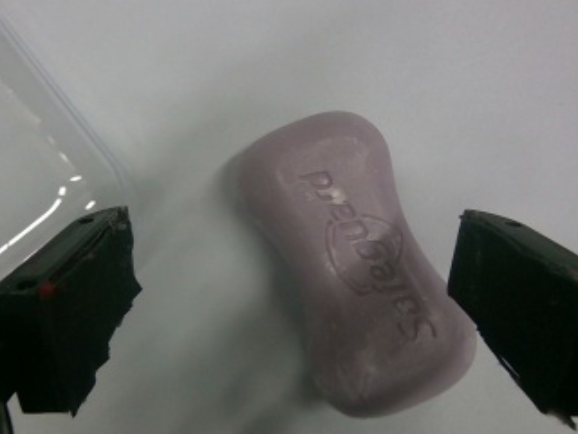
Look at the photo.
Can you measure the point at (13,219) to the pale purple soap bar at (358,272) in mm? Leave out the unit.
126
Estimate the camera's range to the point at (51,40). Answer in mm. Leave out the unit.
152
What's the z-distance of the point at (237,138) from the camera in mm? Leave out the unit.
151
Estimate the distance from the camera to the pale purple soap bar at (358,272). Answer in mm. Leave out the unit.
114
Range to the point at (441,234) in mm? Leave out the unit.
151
